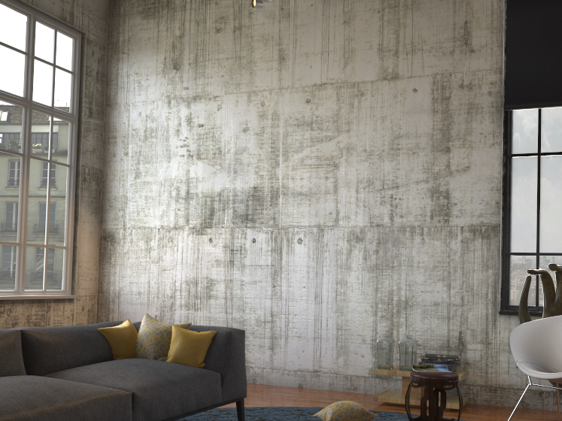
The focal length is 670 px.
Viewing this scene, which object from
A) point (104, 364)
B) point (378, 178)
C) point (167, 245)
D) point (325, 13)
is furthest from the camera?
point (167, 245)

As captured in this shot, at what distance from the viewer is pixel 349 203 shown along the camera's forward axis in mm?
7554

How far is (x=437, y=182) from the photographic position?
23.4ft

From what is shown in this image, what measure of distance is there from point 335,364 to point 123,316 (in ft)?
9.79

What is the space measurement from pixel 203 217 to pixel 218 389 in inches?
140

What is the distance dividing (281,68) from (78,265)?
3.56 meters

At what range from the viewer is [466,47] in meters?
7.17

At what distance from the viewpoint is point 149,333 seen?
534 cm

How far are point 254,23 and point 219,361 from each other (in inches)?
183

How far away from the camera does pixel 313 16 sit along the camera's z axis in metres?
8.00

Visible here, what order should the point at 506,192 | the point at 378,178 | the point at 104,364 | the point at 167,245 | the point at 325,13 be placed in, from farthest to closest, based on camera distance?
1. the point at 167,245
2. the point at 325,13
3. the point at 378,178
4. the point at 506,192
5. the point at 104,364

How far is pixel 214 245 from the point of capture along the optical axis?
8.25 m

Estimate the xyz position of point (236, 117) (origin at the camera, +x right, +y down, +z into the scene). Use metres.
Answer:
(-0.54, -1.13, 8.30)

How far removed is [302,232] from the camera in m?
7.76

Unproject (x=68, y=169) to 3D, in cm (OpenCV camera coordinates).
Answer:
(-268, -51, 864)

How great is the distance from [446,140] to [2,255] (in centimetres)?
509

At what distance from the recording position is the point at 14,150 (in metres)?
7.89

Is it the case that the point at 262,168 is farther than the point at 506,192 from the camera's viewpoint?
Yes

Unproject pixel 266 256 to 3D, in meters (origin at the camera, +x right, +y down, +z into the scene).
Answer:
(-0.17, 0.55, 7.93)

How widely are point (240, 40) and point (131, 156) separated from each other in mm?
2078

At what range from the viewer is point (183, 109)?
8.65 metres

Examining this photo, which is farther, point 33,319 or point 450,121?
point 33,319

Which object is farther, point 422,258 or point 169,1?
point 169,1
